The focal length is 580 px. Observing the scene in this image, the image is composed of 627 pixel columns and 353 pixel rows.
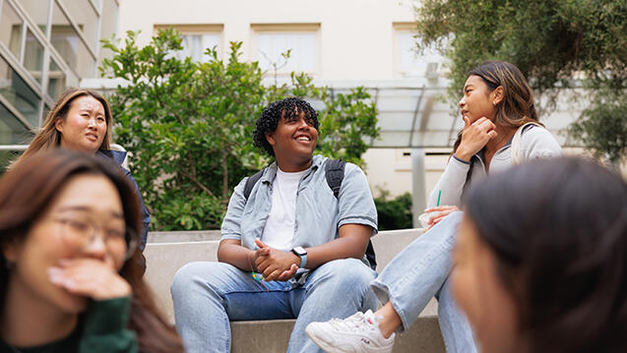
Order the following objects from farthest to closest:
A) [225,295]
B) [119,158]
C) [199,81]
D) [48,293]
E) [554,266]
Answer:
[199,81]
[119,158]
[225,295]
[48,293]
[554,266]

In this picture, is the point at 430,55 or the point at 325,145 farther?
the point at 430,55

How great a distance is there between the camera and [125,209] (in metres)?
1.77

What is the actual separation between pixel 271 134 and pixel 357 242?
1206 millimetres

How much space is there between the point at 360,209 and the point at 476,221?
7.08 feet

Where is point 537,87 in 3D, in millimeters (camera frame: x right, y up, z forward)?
(3325, 1327, 8609)

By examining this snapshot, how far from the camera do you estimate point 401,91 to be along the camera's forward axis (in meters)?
10.6

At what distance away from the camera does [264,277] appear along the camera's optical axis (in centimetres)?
311

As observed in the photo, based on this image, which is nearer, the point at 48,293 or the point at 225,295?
the point at 48,293

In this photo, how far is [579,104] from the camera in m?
9.46

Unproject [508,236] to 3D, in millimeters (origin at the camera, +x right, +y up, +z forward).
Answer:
(406, -125, 1210)

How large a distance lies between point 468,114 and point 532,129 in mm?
461

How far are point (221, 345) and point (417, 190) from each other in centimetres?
906

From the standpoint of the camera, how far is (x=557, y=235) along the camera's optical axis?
45.4 inches

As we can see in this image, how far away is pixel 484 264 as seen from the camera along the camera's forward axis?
128 cm

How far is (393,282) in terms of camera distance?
2693 mm

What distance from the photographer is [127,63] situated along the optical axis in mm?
7074

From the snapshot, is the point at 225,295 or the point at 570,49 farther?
the point at 570,49

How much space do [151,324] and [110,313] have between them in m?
0.34

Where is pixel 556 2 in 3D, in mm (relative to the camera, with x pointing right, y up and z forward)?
(2993, 2145, 7152)

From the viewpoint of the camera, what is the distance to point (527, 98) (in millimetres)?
3717

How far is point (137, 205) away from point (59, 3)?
788 centimetres

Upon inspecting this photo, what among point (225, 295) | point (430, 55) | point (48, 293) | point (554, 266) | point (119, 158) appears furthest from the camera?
point (430, 55)
